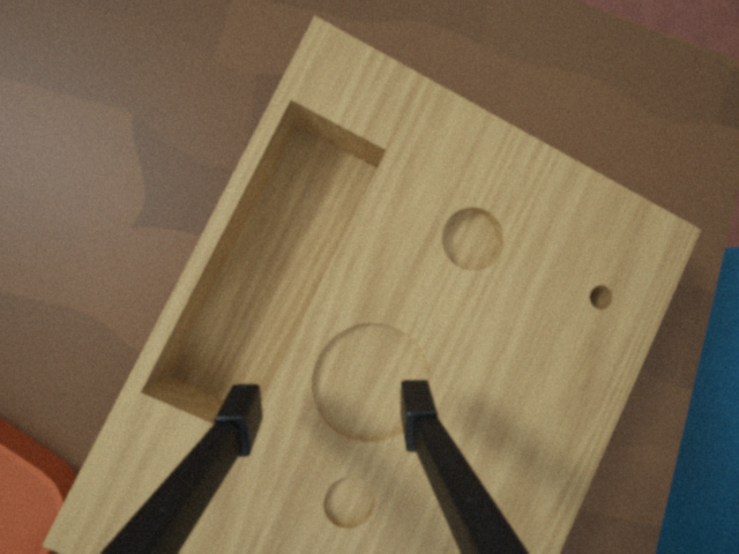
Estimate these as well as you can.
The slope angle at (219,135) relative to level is 0 deg.
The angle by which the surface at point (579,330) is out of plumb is 90 deg.
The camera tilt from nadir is 7 deg.
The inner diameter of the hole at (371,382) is 5 centimeters.
